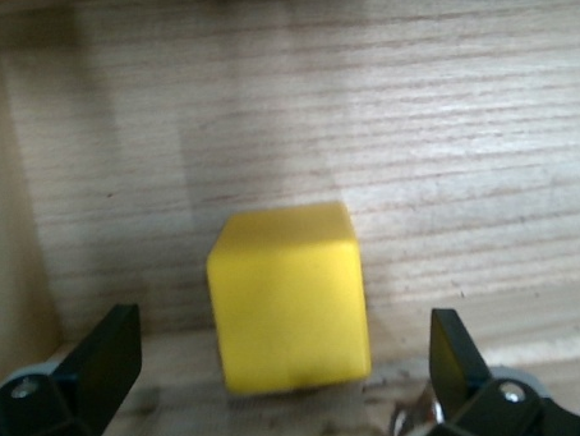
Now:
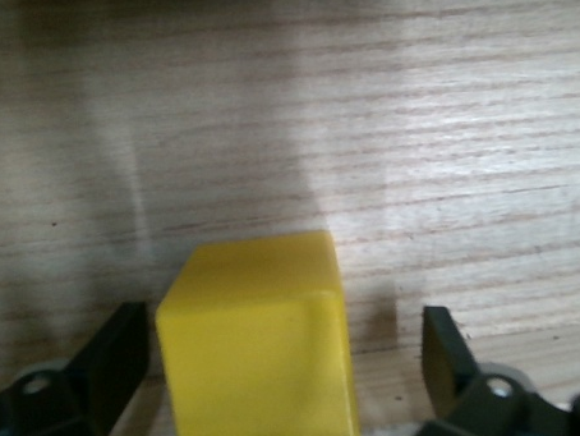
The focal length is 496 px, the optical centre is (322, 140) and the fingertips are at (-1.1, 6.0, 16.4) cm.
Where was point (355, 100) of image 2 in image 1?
[366, 90]
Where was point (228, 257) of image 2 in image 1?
[259, 222]
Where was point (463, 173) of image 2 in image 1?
[458, 153]
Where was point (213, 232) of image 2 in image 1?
[245, 202]
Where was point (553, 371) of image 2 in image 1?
[534, 319]
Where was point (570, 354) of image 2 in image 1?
[549, 308]
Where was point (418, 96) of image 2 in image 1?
[420, 87]
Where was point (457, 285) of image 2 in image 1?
[453, 250]
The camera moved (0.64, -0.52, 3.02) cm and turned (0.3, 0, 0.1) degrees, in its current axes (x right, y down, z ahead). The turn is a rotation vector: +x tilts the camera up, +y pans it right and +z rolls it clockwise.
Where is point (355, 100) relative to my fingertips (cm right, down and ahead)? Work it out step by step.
Same point in image 1: (366, 90)
Lens distortion: small, but the shift is too small to rely on once the turn is undone
Depth ≈ 16.9 cm
Right of the camera = (x - centre x) · depth / focal length = (355 - 322) · 16.9 / 496 = 1.1 cm
Down from the camera = (y - centre y) · depth / focal length = (100 - 140) · 16.9 / 496 = -1.4 cm
Offset = (right, down, depth) - fingertips = (1.1, -1.4, 16.9) - (-1.1, 6.0, 16.4) = (2.2, -7.4, 0.5) cm
Between the fingers? no
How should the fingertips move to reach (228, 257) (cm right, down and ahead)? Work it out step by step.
Same point in image 1: (259, 222)
Lens distortion: small
Corrected for the turn = (259, 222) rotated by (-0.3, 0, -0.1) degrees = (259, 225)
Shift in y = 225 - 257 = -32 px
Pixels from centre = 225 - 140 = 85 px
Depth = (focal length · move down - pixels from centre · move ahead) / shift = (496 · (-0.52) - 85 · 3.02) / (-32) = (-257.92 - 256.7) / (-32) = -514.62 / (-32) = 16.1 cm
Right of the camera = (x - centre x) · depth / focal length = (228 - 322) · 16.1 / 496 = -3.1 cm
Down from the camera = (y - centre y) · depth / focal length = (257 - 140) · 16.1 / 496 = 3.8 cm
Offset = (right, down, depth) - fingertips = (-3.1, 3.8, 16.1) - (-1.1, 6.0, 16.4) = (-2.0, -2.2, -0.3) cm
Between the fingers? no
